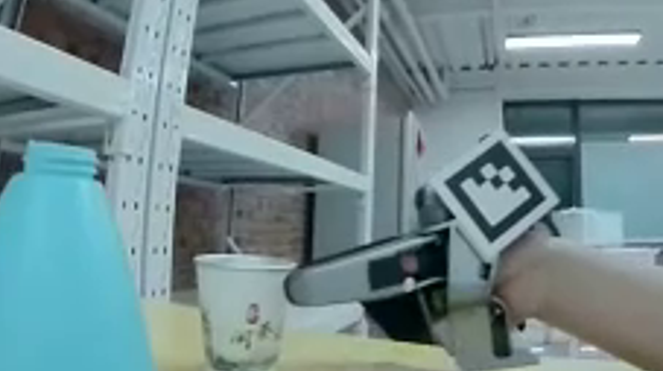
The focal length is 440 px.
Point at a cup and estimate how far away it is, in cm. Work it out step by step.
Location: (238, 308)
Opposite edges: (201, 318), (288, 311)
Apparent span = √((288 - 201)² + (318 - 311)²) = 87 px
Real span ≈ 6.2 cm
Depth = focal length · real span / apparent span = 440 · 6.2 / 87 = 31.4 cm
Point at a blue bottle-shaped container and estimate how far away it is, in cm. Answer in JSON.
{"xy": [51, 302], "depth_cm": 11.5}
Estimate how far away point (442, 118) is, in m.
5.274
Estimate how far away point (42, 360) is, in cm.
11.1
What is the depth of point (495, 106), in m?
5.125
